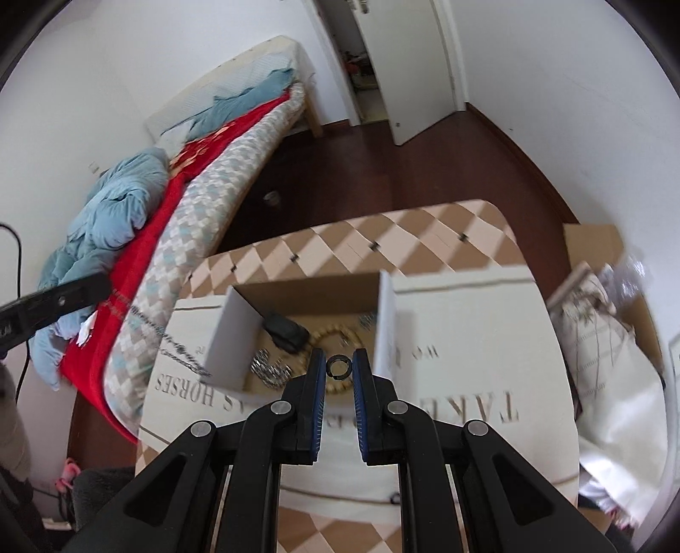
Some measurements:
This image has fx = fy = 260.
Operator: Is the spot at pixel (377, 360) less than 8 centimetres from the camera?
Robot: no
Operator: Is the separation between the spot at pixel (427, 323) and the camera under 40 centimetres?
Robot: yes
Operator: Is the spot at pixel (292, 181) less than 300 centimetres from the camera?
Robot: yes
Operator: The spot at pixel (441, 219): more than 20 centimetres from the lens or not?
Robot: yes
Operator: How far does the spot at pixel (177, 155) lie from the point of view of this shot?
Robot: roughly 142.1 centimetres
